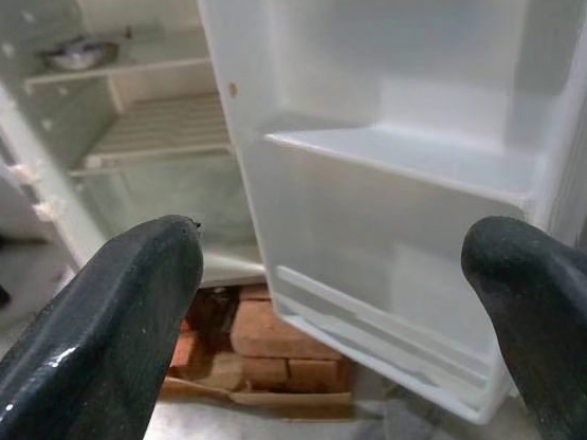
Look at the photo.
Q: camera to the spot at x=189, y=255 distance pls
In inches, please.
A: 3.7 inches
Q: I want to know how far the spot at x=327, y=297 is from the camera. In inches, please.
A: 24.5 inches
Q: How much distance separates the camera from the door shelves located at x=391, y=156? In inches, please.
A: 17.0 inches
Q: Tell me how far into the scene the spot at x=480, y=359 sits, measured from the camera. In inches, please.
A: 19.0 inches
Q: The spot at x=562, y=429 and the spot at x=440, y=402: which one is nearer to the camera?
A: the spot at x=562, y=429
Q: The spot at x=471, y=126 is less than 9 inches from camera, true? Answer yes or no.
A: no
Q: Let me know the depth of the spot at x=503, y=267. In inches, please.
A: 3.3 inches
